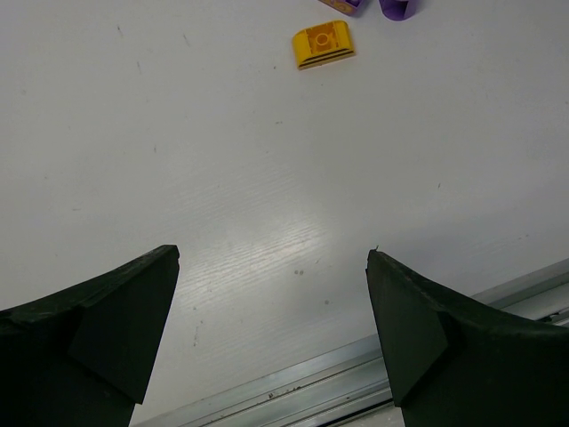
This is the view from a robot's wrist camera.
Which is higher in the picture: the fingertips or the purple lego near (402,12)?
the purple lego near (402,12)
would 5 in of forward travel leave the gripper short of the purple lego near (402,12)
yes
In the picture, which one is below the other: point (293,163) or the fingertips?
the fingertips
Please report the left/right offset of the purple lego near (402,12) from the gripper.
12.6 cm to the right
